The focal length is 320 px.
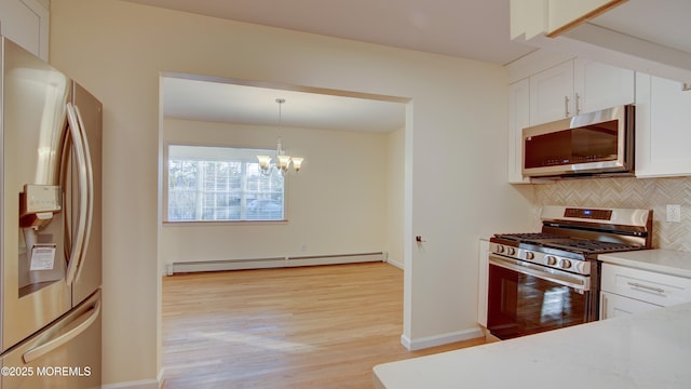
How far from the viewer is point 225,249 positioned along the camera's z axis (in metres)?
5.31

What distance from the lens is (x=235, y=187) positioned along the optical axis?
18.3 feet

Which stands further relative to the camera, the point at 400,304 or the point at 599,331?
the point at 400,304

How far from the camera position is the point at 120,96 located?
200cm

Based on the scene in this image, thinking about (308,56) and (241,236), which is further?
(241,236)

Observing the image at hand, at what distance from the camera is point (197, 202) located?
211 inches

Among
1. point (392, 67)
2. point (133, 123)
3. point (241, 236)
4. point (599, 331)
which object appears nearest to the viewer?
point (599, 331)

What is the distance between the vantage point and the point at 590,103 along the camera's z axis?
7.52 ft

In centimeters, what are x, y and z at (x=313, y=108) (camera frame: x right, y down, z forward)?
(-44, -119, 440)

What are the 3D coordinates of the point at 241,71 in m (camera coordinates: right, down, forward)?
(-0.73, -0.86, 2.22)

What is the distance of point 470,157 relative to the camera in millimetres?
2832

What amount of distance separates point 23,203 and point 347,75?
6.58 ft

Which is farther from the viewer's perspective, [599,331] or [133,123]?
[133,123]

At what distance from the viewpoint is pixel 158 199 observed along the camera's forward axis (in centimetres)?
209

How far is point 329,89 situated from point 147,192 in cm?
145

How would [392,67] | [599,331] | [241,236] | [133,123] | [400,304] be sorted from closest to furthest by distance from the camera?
[599,331] < [133,123] < [392,67] < [400,304] < [241,236]

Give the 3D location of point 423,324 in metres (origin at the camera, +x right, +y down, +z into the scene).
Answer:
(0.67, 1.11, 2.70)

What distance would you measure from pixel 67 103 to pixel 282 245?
430 cm

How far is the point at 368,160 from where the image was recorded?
20.2ft

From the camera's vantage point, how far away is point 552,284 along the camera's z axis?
2.14m

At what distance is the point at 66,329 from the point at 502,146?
3313 millimetres

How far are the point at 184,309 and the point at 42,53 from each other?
2.70 metres

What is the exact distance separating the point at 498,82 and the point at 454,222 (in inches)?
53.3
